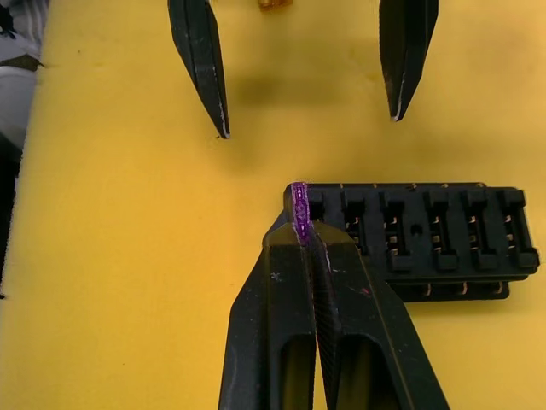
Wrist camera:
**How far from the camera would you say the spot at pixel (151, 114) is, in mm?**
164 millimetres.

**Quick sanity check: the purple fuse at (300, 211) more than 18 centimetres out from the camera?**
No.

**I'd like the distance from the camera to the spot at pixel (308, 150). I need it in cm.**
16.3 centimetres.

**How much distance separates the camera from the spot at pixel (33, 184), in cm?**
15.3 centimetres.

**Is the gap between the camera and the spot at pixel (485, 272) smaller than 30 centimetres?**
Yes.

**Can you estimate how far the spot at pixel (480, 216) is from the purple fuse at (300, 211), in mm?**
75 millimetres.

